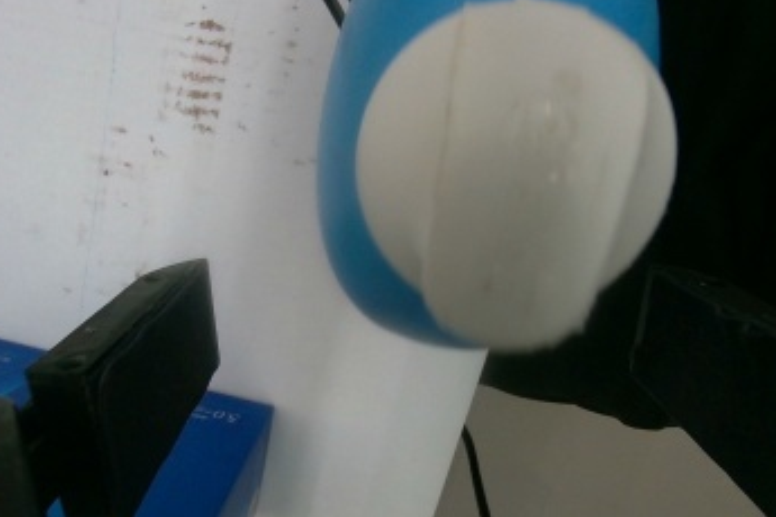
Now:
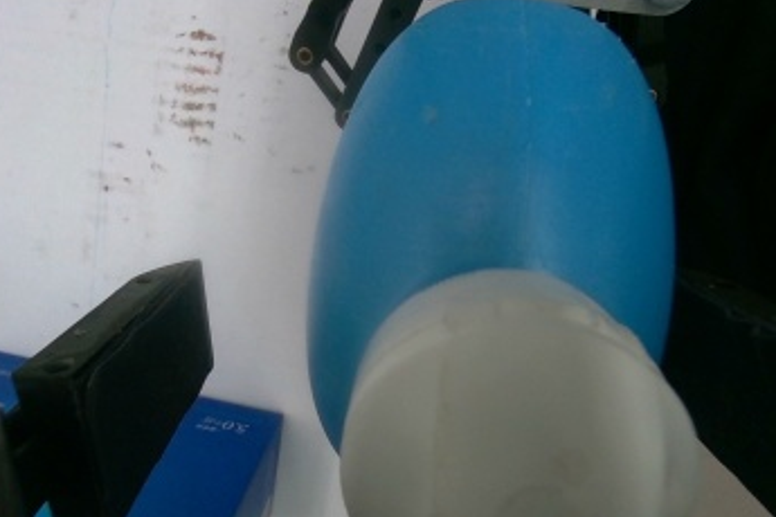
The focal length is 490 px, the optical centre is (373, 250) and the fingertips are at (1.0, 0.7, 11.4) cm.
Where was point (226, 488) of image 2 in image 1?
[217, 475]
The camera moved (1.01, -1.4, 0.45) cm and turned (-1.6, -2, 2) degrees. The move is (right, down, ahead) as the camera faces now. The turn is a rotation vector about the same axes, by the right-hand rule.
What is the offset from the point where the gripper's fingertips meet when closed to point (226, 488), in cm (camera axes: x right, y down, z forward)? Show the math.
Match in image 1: (217, 475)
Lens distortion: small
With the camera's turn undone = (217, 475) rotated by (1.6, 2, -2) degrees = (245, 461)
Parallax in y = 461 − 488 = -27 px
Pixels from centre = 461 − 250 = 211 px
Depth = (focal length × move down − pixels from centre × move ahead) / parallax = (490 × (-1.4) − 211 × 0.45) / (-27) = (-686 − 94.95) / (-27) = -780.95 / (-27) = 28.9 cm
Right of the camera ≈ -8.8 cm
Down from the camera ≈ 14.2 cm
From the fingertips = (right, down, depth) − fingertips = (-8.8, 14.2, 28.9) − (1.0, 0.7, 11.4) = (-9.8, 13.5, 17.5) cm
Between the fingers? no
